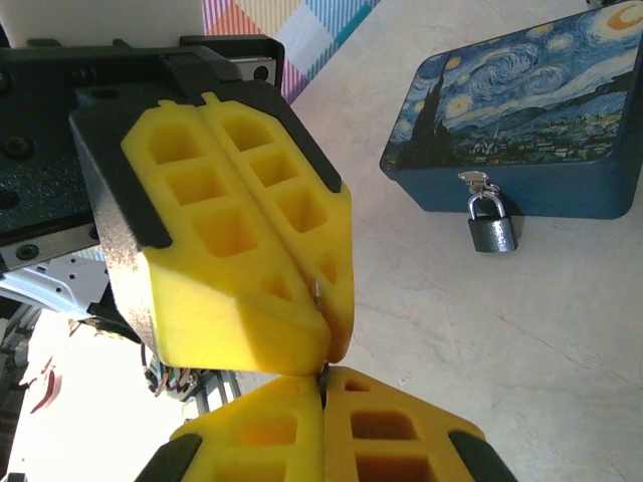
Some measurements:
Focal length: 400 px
(1) To land on the padlock, should the blue swirl-painted box at (534, 107) move up or down on screen? Answer in JSON.
Solution: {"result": "down"}
(2) Seen in this image, does the gripper lie left or right of the blue swirl-painted box at (534, 107)? Answer in JSON.
Solution: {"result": "left"}
(3) Does the gripper undershoot the blue swirl-painted box at (534, 107) with its fingertips when it advances 49 centimeters in its pointing direction? Answer in JSON.
Solution: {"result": false}
